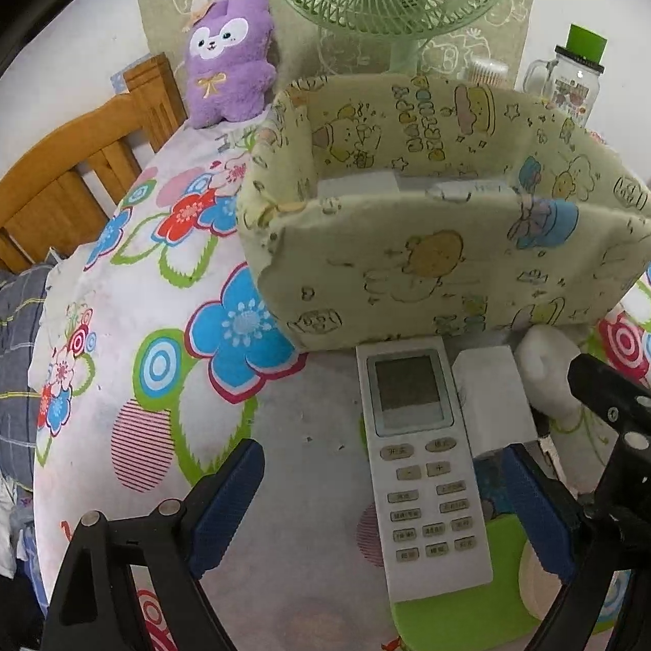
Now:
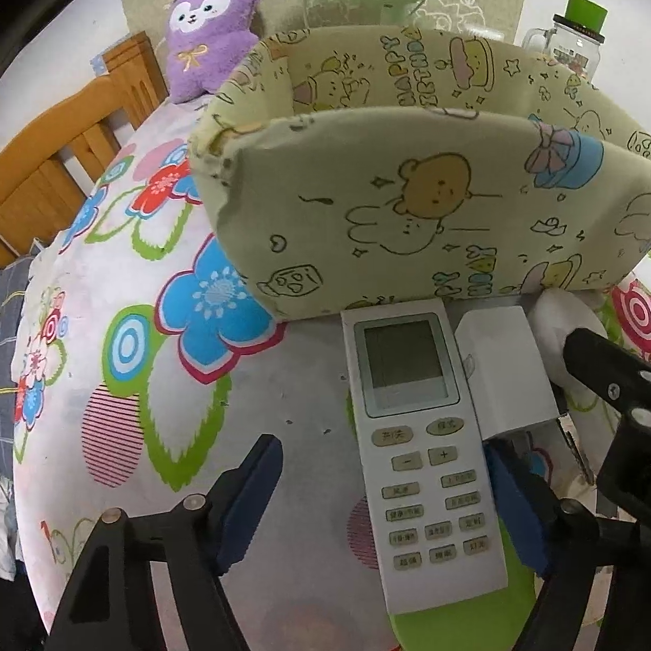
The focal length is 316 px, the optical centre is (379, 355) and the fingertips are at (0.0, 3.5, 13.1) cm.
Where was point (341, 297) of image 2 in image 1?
[356, 334]
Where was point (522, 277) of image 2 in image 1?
[511, 317]
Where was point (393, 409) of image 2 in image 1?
[398, 430]
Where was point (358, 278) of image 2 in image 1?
[371, 319]
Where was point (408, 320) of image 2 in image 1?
[412, 355]
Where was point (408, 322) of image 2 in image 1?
[412, 357]
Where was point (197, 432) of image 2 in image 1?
[225, 446]
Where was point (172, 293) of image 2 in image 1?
[201, 321]
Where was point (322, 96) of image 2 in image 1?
[338, 140]
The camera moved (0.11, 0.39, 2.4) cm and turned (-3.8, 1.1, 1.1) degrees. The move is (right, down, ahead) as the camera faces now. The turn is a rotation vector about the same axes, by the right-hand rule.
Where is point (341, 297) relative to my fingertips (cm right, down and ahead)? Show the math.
Same point in image 1: (356, 334)
Lens distortion: too large to triangulate
Depth by eye ≈ 12.4 cm
Right of the camera = (x − centre x) × depth ÷ focal length = (341 − 379) × 12.4 ÷ 316 = -1.5 cm
Down from the camera = (y − centre y) × depth ÷ focal length = (297 − 355) × 12.4 ÷ 316 = -2.3 cm
Offset = (right, down, depth) − fingertips = (-1.5, -2.3, 12.4) − (0.0, 3.5, 13.1) = (-1.5, -5.8, -0.7) cm
Would closing now pinch that exact spot? no
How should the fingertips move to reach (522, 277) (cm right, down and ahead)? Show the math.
Same point in image 1: (511, 317)
Lens distortion: too large to triangulate
Depth by eye ≈ 12.7 cm
Right of the camera ≈ 6.3 cm
Down from the camera ≈ -3.5 cm
Offset = (right, down, depth) − fingertips = (6.3, -3.5, 12.7) − (0.0, 3.5, 13.1) = (6.3, -7.0, -0.4) cm
Would closing now pinch that exact spot? no
